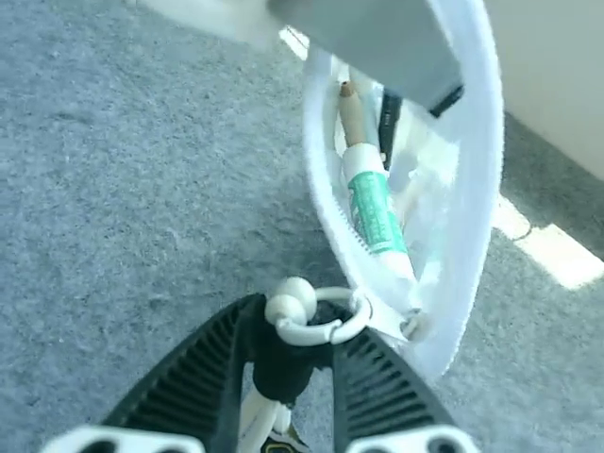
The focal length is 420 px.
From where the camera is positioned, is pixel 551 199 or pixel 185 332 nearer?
pixel 185 332

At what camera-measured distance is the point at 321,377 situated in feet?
0.837

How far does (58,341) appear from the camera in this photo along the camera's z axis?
0.233 m

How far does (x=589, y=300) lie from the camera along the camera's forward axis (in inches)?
13.37

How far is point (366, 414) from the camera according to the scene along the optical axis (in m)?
0.082

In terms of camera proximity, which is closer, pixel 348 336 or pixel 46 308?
pixel 348 336

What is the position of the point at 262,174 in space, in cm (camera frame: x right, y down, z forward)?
(-3.9, -4.1, 33.2)

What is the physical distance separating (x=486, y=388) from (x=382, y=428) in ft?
0.763

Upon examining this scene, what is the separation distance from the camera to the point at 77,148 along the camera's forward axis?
30.6 cm

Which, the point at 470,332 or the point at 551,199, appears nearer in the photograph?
the point at 470,332

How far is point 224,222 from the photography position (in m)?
0.300

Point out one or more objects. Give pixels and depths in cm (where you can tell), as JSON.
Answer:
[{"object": "green-labelled marker", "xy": [373, 212]}, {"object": "pencil", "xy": [352, 109], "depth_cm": 16.1}, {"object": "dark pen", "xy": [389, 118]}, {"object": "pouch", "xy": [466, 179], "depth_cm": 11.2}]

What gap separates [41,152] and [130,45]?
139 millimetres

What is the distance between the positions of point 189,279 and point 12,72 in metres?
0.229

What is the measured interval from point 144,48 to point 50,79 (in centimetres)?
8.4

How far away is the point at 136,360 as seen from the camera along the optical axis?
0.236 m

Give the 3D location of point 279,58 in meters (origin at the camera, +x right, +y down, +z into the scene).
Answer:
(-0.033, -0.166, 0.420)

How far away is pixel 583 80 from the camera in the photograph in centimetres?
39.6
